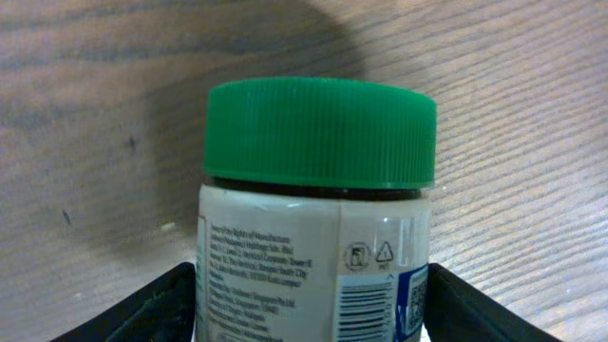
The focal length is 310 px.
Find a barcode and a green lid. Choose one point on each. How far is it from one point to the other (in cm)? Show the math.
Barcode: pixel (366, 300), depth ≈ 6.8 cm
Green lid: pixel (315, 132), depth ≈ 6.5 cm
Offset in the image plane ≈ 3.9 cm
Depth offset = 6.8 − 6.5 = 0.3 cm
Straight-line distance = √(offset in the image plane² + depth offset²) = √(3.9² + 0.3²) = 3.9 cm
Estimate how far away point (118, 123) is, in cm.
11.7
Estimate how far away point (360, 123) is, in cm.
6.6
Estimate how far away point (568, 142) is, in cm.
13.9
